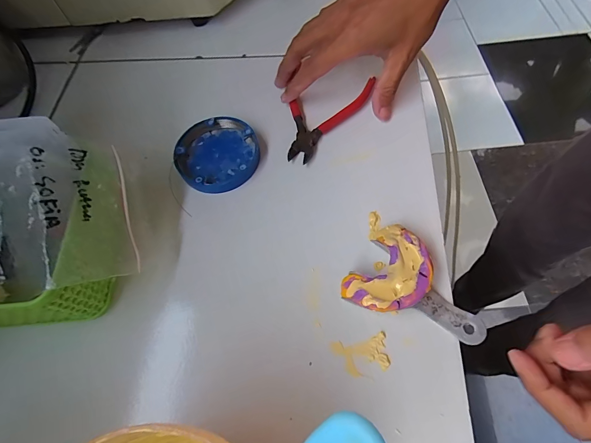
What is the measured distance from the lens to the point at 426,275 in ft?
0.746

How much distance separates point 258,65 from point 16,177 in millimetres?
266

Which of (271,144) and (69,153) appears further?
(271,144)

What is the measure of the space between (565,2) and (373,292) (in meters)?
1.966

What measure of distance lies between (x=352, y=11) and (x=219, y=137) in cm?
16.2

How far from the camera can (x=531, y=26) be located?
147.5cm

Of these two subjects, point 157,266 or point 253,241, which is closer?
point 157,266

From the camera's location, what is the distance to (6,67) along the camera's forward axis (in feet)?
1.198

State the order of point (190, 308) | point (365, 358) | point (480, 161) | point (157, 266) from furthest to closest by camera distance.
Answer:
point (480, 161)
point (190, 308)
point (157, 266)
point (365, 358)

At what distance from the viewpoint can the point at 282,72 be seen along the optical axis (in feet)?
1.081

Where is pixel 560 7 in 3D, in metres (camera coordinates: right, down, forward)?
(1.183, -0.955, 1.454)

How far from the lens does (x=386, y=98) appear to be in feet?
0.997

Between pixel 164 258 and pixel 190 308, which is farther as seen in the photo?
pixel 190 308

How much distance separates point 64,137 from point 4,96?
0.714 feet

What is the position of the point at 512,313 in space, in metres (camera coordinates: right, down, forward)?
(0.641, 0.271, 0.963)

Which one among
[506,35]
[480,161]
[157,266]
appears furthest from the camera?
[506,35]

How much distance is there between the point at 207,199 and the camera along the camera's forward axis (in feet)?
0.973

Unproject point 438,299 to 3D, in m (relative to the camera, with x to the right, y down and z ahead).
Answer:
(0.105, 0.058, 0.239)

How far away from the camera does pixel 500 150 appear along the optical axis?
1.219 metres

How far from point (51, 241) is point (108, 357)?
12.4cm

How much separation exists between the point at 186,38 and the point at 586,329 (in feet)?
1.523

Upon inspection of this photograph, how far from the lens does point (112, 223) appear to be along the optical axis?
0.783 ft

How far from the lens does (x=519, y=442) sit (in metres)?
0.861
